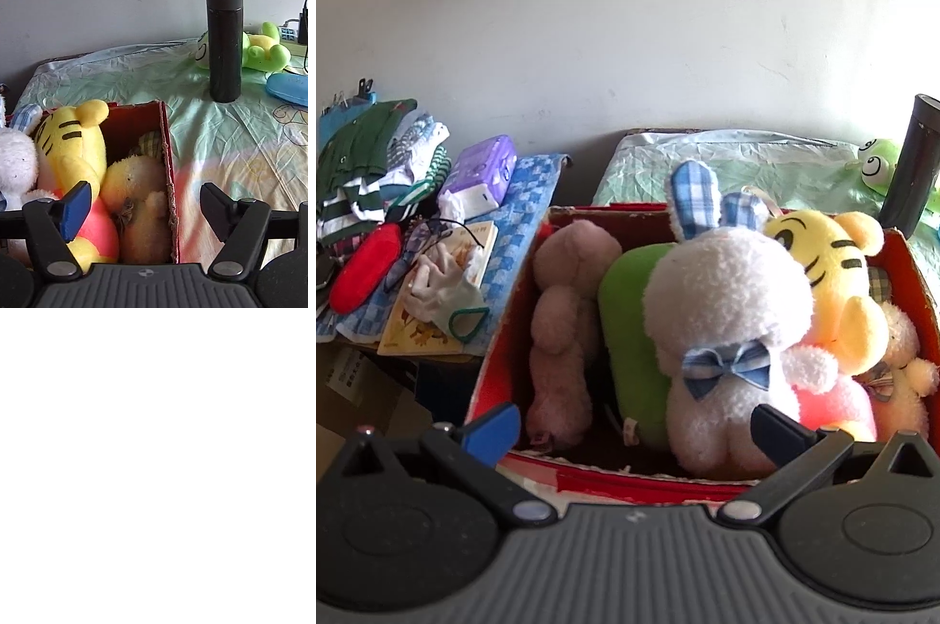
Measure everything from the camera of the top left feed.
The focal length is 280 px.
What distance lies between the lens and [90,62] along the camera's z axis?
2.047 feet

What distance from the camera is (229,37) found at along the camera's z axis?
0.400 meters

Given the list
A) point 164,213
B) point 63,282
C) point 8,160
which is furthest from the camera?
point 164,213

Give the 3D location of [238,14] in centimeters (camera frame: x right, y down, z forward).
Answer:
(12.9, -20.5, 37.3)

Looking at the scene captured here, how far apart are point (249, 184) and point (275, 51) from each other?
26.4 centimetres

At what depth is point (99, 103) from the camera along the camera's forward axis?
25.3 cm

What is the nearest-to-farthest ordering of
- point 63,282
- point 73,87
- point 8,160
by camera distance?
point 63,282, point 8,160, point 73,87

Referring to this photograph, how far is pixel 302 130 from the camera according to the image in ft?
1.388

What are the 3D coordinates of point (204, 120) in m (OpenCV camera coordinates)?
(0.084, -0.055, 0.464)

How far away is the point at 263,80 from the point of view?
0.520 m

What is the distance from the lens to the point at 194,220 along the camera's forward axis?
346 mm

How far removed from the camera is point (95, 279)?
5.7 centimetres

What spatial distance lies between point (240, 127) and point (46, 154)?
318 mm

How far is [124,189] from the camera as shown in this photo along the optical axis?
253 mm

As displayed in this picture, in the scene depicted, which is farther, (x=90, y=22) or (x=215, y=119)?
(x=90, y=22)

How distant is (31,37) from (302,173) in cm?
67.8

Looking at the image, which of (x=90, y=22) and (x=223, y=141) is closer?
(x=223, y=141)

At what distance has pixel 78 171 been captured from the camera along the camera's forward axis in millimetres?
215

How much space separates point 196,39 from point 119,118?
1.372 ft

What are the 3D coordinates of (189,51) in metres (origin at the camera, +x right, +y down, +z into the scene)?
(0.081, -0.231, 0.610)

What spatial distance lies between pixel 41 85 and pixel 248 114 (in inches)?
17.25

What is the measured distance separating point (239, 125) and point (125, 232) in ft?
0.944

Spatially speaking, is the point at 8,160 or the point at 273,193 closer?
the point at 8,160
